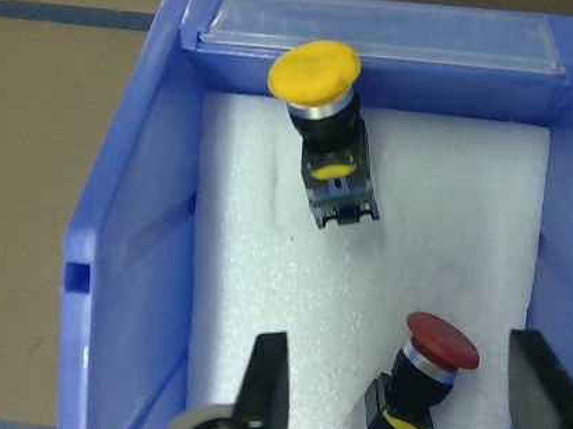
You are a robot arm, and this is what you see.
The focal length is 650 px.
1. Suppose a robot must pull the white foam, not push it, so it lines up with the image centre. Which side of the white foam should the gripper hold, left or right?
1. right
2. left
2.
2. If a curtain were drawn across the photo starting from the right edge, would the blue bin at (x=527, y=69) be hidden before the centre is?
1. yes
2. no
1.
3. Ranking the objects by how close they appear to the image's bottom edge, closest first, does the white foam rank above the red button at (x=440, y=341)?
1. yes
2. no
2.
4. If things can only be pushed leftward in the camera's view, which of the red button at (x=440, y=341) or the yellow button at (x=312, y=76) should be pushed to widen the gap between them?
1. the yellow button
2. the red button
1.
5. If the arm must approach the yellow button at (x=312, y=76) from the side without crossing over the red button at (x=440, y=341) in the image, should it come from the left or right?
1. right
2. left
2.
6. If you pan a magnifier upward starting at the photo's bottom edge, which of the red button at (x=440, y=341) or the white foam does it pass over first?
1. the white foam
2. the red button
2.
